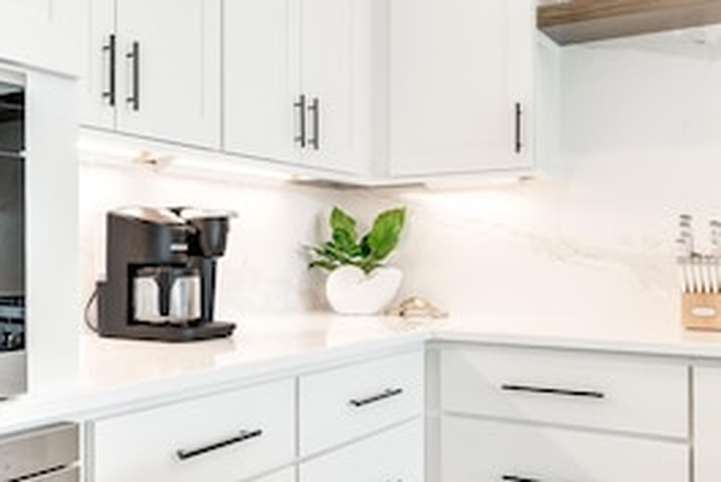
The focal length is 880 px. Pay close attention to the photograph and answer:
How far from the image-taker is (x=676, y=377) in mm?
2246

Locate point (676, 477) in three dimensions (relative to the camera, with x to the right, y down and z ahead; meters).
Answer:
(0.74, 0.58, 2.24)

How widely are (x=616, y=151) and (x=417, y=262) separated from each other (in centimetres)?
72

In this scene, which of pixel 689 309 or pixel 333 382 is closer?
pixel 333 382

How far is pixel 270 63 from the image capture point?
237 centimetres

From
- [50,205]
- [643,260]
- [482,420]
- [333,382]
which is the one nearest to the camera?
[50,205]

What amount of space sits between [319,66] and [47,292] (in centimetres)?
143

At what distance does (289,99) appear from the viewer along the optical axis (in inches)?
96.6

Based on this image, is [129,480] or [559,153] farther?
[559,153]

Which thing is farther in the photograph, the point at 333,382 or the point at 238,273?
the point at 238,273

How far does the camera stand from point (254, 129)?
228 cm

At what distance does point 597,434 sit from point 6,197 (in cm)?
163

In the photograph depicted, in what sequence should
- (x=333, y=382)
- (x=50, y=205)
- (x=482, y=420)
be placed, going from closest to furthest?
(x=50, y=205) < (x=333, y=382) < (x=482, y=420)

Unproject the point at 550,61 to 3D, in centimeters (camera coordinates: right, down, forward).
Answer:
(56, -54, 290)

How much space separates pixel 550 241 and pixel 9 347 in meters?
2.10

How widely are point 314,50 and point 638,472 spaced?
1412 mm

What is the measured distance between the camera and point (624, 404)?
229 centimetres

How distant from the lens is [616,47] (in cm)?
295

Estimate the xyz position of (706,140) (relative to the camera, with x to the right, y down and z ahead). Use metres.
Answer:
(0.98, -0.28, 2.83)

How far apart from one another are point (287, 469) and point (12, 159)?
35.5 inches

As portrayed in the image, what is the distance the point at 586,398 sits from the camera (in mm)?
2326

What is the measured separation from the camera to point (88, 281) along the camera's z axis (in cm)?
221

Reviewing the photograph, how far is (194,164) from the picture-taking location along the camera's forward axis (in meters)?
2.45
